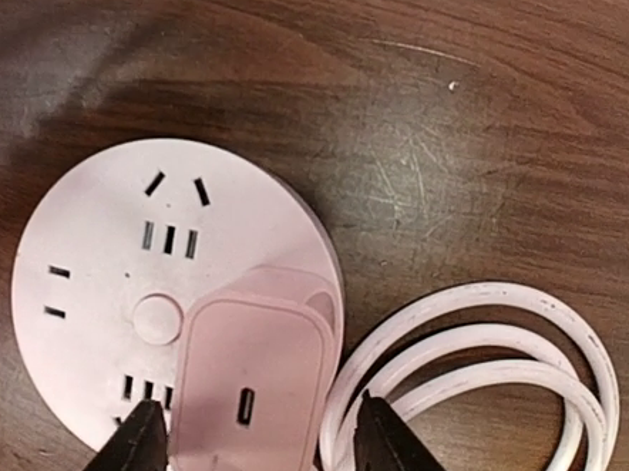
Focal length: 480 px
- Are the gripper's fingertips right or left of the white adapter at [162, 225] from this viewpoint?
- right
- Which vertical direction in the image leads the gripper toward the pink plug at [261, 347]?
- up
- Answer down or up: on screen, which way is the pink plug at [261, 347] from the white adapter at [162, 225]?
- down
- Is the white adapter at [162, 225] farther from the camera than the pink plug at [261, 347]? Answer farther if so, closer if not.
- farther
